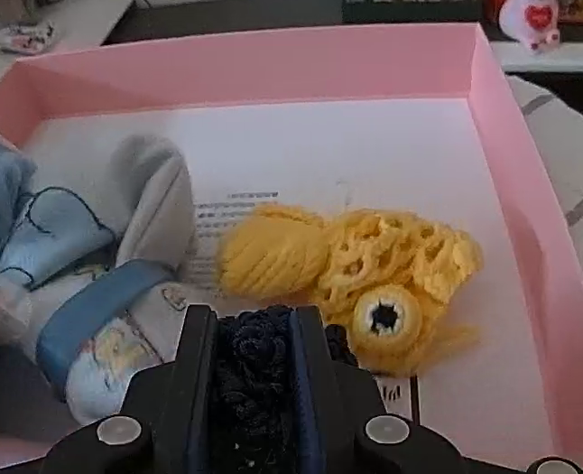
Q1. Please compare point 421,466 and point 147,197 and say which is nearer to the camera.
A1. Point 421,466 is in front.

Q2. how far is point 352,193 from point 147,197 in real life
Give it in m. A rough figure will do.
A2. Roughly 0.11 m in a straight line.

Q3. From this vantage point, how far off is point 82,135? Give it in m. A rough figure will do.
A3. I'd estimate 0.34 m.

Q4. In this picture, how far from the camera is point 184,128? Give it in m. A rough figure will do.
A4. 0.33 m.

